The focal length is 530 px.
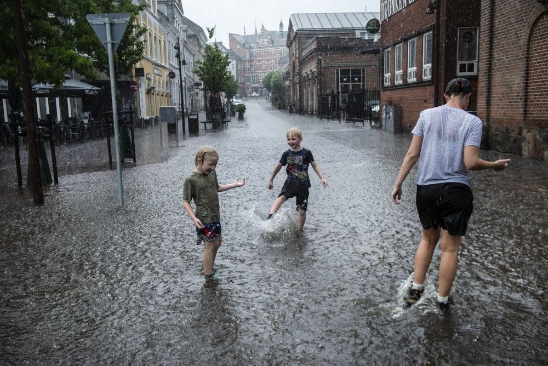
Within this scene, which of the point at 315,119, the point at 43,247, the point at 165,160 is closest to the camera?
the point at 43,247

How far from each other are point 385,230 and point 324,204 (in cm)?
170

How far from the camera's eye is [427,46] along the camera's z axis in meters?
20.9

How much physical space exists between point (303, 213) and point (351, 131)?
63.3 feet

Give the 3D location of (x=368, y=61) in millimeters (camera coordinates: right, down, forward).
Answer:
(8580, -11017, 47906)

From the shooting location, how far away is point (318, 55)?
49281 mm

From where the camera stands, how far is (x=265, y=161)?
13234mm

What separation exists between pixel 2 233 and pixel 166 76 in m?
47.1

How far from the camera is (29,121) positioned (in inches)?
308

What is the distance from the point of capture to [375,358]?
3.08 m

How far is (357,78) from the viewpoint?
159 ft

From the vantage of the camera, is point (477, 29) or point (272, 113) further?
point (272, 113)

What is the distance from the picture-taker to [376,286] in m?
4.23

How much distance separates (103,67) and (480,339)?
25.4 m

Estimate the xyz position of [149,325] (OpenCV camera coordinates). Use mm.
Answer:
(-839, 965, 3568)

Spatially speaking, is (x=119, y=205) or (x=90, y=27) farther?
(x=90, y=27)

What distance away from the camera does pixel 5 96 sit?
19141 mm

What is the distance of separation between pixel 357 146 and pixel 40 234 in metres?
11.7

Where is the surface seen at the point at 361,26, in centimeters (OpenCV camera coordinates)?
(977, -1749, 5900)

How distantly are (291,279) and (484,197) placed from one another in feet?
14.9

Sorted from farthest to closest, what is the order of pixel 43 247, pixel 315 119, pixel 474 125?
pixel 315 119
pixel 43 247
pixel 474 125

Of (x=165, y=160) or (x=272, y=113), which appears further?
(x=272, y=113)

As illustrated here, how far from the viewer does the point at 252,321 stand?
3609 mm
